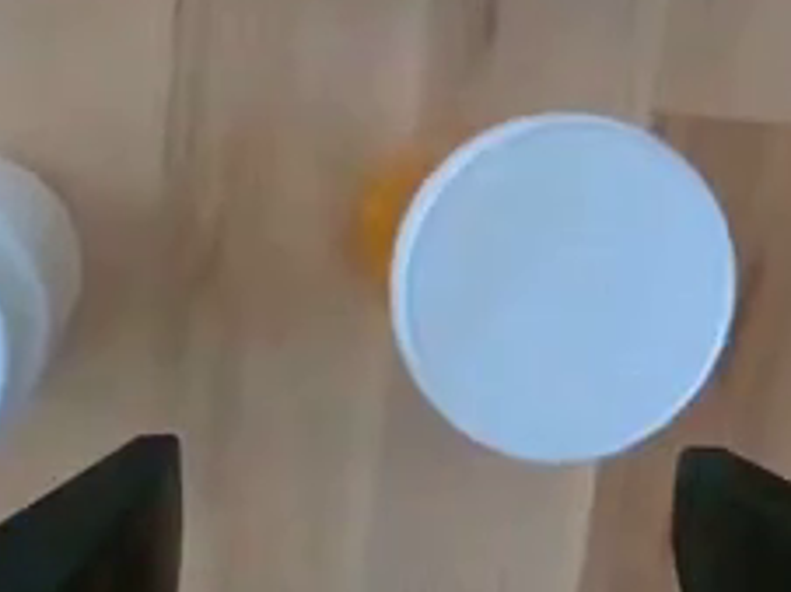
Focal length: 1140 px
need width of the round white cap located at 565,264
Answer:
~4.5 cm.
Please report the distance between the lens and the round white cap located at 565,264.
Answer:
~14.4 cm.
